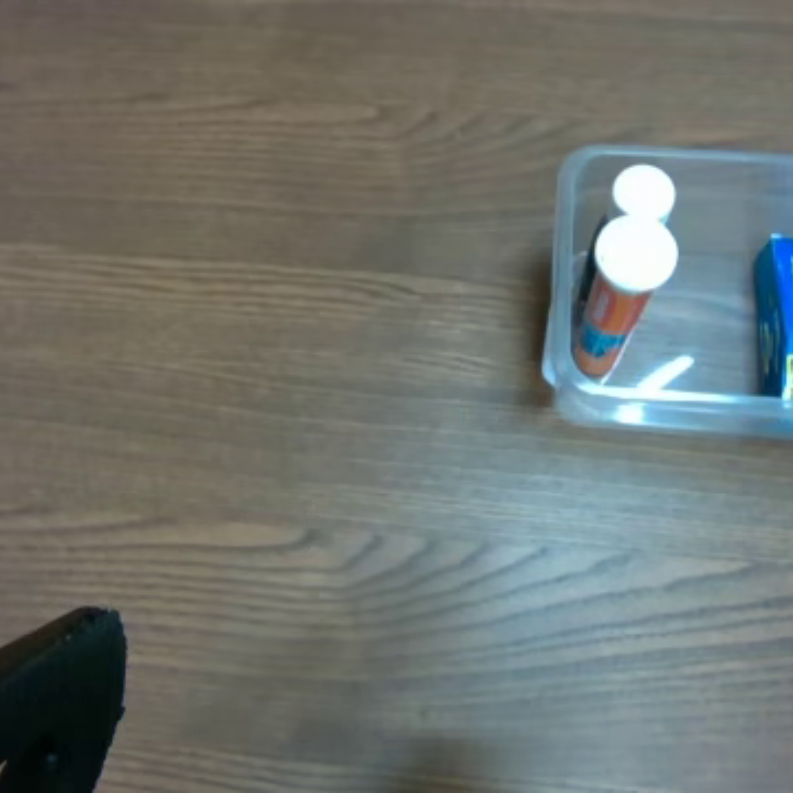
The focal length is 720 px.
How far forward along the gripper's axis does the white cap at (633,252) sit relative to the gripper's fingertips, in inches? 8.9
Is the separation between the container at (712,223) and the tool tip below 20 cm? No.
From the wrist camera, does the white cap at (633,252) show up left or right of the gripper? right
